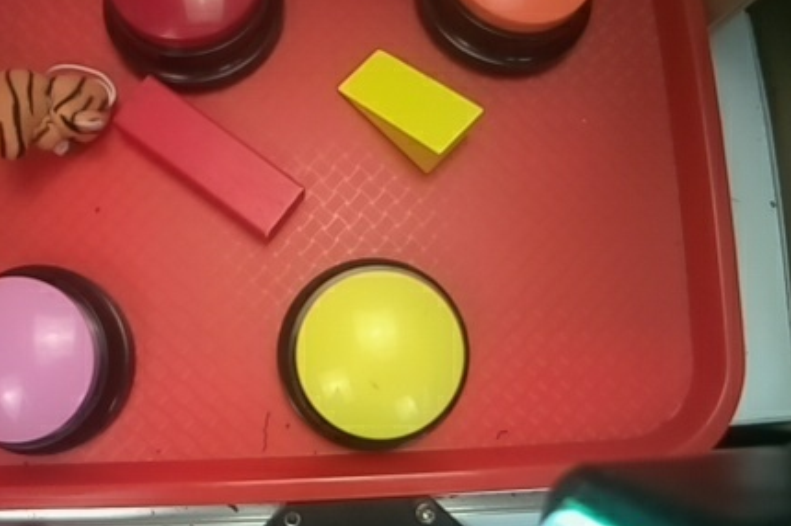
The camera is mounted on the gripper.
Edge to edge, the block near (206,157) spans 2.8 cm.
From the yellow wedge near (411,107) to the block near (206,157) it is 9.6 cm.
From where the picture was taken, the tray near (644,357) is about 29.2 cm away.
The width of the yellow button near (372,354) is 7.9 cm.
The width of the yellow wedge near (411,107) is 3.4 cm.
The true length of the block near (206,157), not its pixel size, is 9.4 cm.
